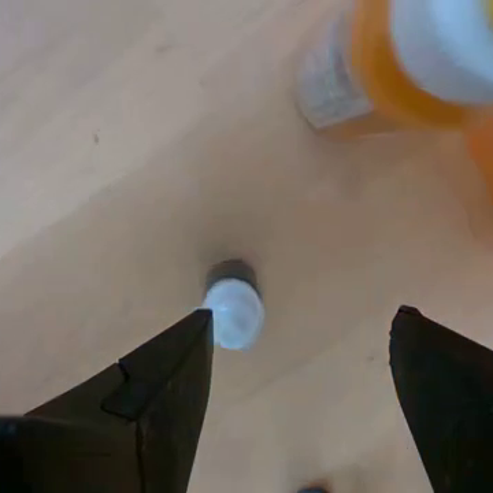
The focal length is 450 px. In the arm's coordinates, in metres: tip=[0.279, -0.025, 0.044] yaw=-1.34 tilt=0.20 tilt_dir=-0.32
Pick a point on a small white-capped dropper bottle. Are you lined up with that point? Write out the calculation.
Small white-capped dropper bottle: pixel (233, 307)
Going straight down, the gripper lands at: (260, 279)
Offset right in the picture ≈ -0.011 m
Offset up in the picture ≈ -0.004 m
Picture right, in the arm's axes = (cos(yaw), sin(yaw)) = (cos(-1.34), sin(-1.34)) = (0.229, -0.973)
Picture up, in the arm's axes = (-sin(yaw), cos(yaw)) = (0.973, 0.229)
Move = offset right × picture right + offset up × picture up = -0.011 × (0.229, -0.973) + (-0.004) × (0.973, 0.229) = (-0.006, 0.010) m
Target = tip + move = (0.279, -0.025) + (-0.006, 0.010) = (0.273, -0.015) m
Length of the move = √((-0.006)² + 0.010²) = 0.012 m
Lined up (within 0.02 m)? 0.012 < 0.02, so yes
